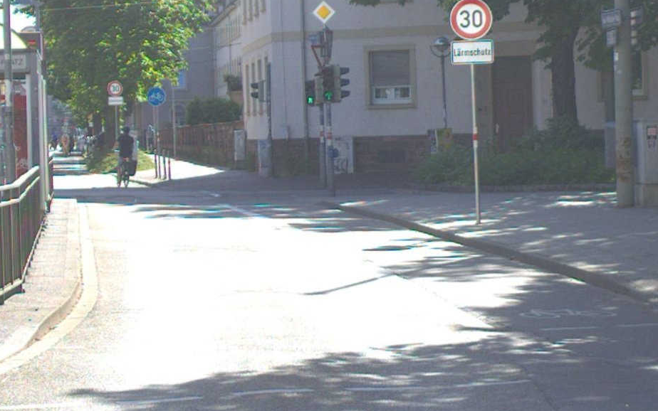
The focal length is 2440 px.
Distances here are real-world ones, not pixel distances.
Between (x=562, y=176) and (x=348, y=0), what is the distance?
12402 mm

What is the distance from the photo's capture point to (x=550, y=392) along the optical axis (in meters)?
13.9

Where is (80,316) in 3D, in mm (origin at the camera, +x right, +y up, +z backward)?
(-2012, -892, -19826)

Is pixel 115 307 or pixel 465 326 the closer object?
pixel 465 326

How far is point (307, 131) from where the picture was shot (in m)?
70.1

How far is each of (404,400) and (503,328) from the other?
5145 millimetres

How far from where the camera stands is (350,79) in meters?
56.6

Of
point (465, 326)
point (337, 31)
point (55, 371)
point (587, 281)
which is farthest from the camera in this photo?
point (337, 31)

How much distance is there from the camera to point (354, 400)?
44.7 ft

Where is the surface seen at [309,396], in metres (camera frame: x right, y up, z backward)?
(-0.11, -1.08, -13.87)

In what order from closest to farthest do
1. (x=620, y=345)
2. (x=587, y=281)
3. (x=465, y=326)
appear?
1. (x=620, y=345)
2. (x=465, y=326)
3. (x=587, y=281)

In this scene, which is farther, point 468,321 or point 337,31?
point 337,31

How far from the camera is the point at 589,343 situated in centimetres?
1750

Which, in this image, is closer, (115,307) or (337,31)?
(115,307)

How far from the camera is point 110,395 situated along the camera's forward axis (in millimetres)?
13890

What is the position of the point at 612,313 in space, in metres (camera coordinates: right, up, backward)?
(2.34, -0.88, -20.12)

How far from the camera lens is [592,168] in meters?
45.0

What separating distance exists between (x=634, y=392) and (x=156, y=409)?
2707 mm

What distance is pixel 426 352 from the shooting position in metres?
16.9

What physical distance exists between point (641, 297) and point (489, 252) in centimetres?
695

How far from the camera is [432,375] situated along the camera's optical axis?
1511 centimetres

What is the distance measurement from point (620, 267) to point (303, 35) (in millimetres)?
46396

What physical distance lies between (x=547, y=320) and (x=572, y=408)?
6.37 metres
